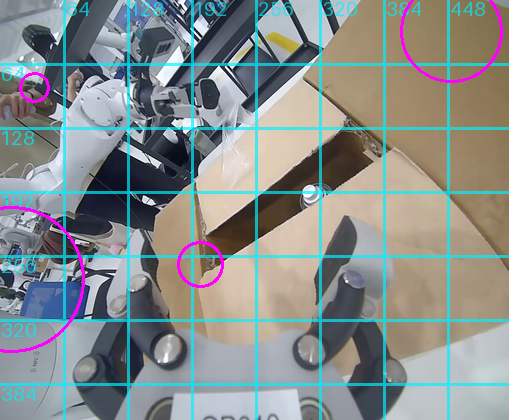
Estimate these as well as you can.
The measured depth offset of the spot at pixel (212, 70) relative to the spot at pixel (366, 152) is 42 cm.
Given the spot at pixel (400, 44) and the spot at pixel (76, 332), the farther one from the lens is the spot at pixel (76, 332).
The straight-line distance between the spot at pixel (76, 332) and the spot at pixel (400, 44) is 71 cm.
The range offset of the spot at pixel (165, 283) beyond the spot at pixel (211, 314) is 7 cm.
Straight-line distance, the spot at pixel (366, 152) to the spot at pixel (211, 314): 22 cm.
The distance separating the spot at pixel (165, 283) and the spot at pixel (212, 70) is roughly 63 cm.
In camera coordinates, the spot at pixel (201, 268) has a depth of 25 cm.
